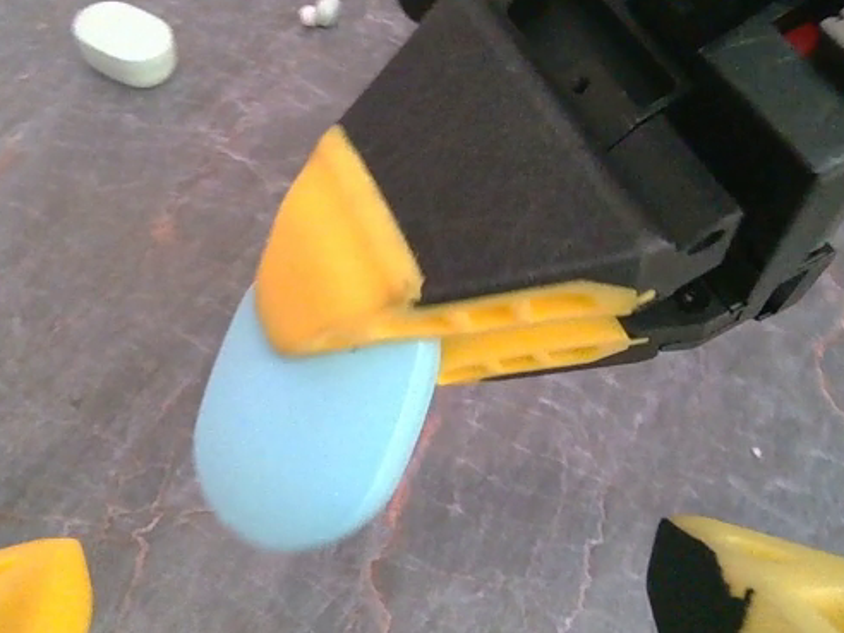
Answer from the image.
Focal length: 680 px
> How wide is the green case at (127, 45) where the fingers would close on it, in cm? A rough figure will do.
Around 4 cm, I'd say.
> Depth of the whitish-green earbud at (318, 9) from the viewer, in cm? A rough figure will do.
42 cm from the camera.
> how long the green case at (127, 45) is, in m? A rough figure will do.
Around 0.06 m long.
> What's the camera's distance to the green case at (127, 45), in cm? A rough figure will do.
The depth is 38 cm.
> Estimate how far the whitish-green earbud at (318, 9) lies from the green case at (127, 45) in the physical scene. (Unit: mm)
I'd say 121 mm.
